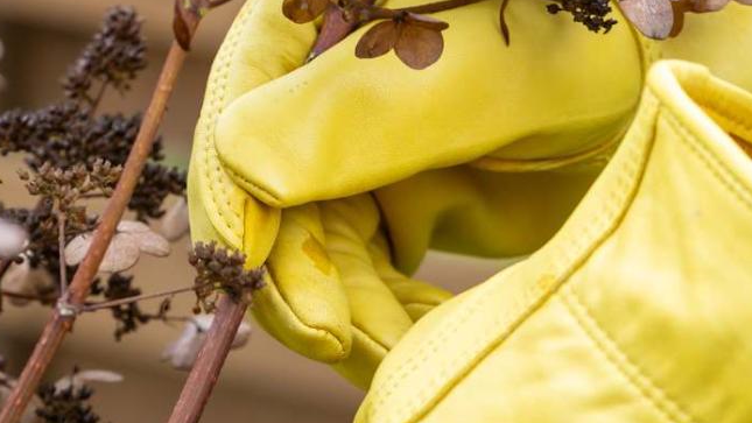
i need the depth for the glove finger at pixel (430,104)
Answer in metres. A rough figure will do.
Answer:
Roughly 0.60 metres from the viewpoint.
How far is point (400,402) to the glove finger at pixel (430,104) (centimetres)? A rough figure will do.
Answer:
That's roughly 9 centimetres.
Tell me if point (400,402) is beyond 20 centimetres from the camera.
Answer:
Yes.
